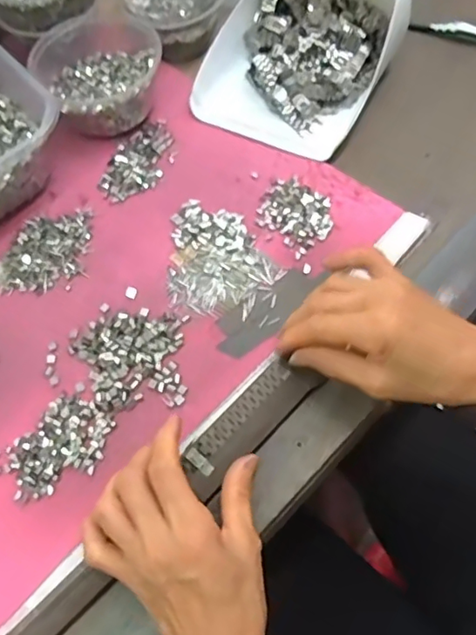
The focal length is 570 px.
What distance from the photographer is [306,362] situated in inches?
14.92

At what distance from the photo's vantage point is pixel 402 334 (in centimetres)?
33.4

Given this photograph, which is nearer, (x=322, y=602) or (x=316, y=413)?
(x=316, y=413)

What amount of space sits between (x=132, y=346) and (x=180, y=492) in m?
0.130

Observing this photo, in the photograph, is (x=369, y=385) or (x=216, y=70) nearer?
(x=369, y=385)

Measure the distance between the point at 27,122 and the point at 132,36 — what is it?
13.0 centimetres

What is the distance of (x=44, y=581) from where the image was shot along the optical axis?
35.0 cm

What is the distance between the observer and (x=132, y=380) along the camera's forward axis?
406 millimetres

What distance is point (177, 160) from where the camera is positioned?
50.3 centimetres

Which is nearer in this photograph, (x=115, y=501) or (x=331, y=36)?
(x=115, y=501)

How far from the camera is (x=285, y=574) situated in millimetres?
545

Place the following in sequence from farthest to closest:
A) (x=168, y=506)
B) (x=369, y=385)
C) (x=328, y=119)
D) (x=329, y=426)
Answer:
(x=328, y=119)
(x=329, y=426)
(x=369, y=385)
(x=168, y=506)

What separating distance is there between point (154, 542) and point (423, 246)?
30.5cm

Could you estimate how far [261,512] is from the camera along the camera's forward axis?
369 mm

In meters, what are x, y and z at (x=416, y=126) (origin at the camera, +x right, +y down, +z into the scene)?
(0.160, -0.172, 0.520)

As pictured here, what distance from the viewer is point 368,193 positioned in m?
0.474

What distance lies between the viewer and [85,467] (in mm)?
381

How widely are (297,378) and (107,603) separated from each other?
0.189m

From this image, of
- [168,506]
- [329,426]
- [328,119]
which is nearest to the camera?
[168,506]

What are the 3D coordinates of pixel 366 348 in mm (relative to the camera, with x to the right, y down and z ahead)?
(77, 19, 344)

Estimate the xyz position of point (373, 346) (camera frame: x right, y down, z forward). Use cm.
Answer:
(8.1, 1.8, 34.1)

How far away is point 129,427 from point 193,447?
0.170 ft

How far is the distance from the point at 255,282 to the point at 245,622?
236mm
